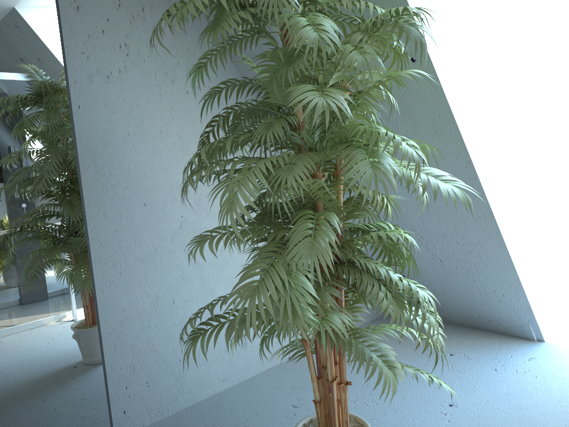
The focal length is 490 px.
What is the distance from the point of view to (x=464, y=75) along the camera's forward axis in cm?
222

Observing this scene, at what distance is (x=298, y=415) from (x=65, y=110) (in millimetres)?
1771

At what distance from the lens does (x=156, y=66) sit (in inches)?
94.6

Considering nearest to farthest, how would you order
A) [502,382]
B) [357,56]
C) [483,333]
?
[357,56] < [502,382] < [483,333]

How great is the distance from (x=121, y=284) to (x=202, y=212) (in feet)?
1.84

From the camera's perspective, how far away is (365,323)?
3.60 metres

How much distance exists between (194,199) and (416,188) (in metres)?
1.47

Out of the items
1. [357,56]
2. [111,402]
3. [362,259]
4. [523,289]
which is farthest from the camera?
[523,289]

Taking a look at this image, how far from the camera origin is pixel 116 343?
2296 millimetres

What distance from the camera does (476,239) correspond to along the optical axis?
2.67m

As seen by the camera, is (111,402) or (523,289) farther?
(523,289)

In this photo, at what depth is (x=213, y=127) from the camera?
1.66m

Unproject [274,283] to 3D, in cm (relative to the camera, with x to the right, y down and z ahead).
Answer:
(-3, 19, 131)

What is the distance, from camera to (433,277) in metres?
3.16

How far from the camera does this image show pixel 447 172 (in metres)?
2.43

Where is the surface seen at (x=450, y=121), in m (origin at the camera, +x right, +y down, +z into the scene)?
(0.74, -0.41, 2.20)

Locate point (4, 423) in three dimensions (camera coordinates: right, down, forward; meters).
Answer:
(-1.13, 0.85, 1.99)

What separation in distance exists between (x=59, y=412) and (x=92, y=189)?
0.98 metres

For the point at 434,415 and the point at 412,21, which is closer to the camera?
the point at 412,21

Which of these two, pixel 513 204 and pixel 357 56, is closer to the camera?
pixel 357 56

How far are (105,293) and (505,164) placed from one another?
2.08 m

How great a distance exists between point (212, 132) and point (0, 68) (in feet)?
3.14

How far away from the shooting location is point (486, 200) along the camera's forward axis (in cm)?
243
